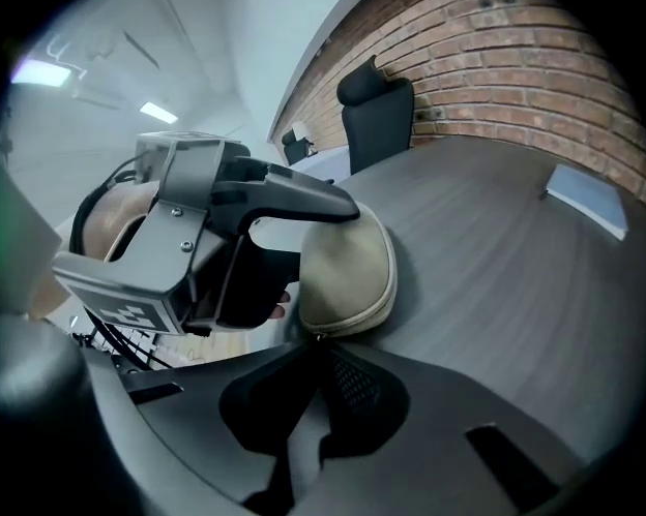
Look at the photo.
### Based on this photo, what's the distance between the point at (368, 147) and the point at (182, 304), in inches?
34.5 inches

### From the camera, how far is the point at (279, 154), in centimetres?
321.1 centimetres

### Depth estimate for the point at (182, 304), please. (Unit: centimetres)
7.1 centimetres

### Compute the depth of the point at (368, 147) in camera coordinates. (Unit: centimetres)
66.2 centimetres

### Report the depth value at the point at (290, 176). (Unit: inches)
4.3 inches

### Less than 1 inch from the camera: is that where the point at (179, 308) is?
no

